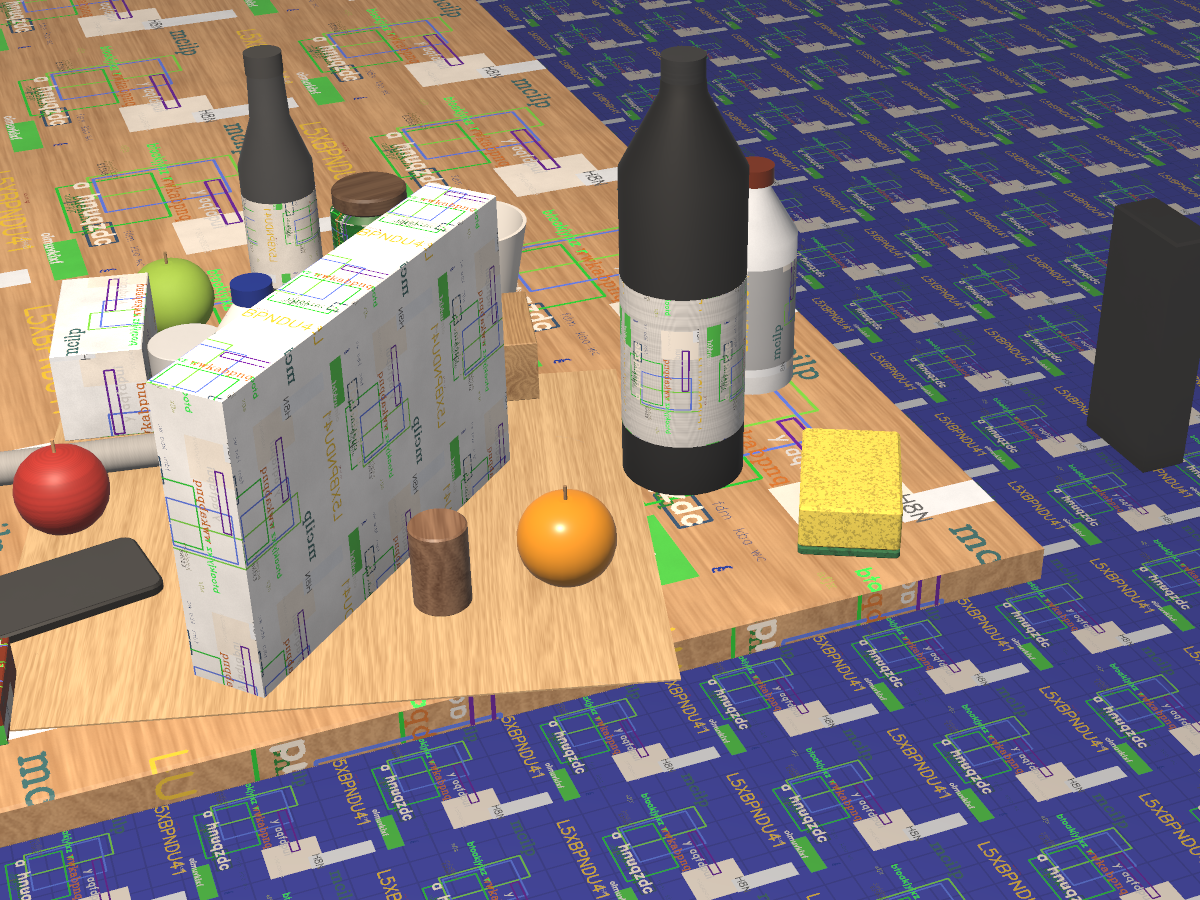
the box at (x=103, y=356) distance from viewpoint: 1.41 meters.
the surface at (x=1182, y=696) distance from viewpoint: 2.56 meters.
the bottle at (x=683, y=288) distance from viewpoint: 1.28 meters.
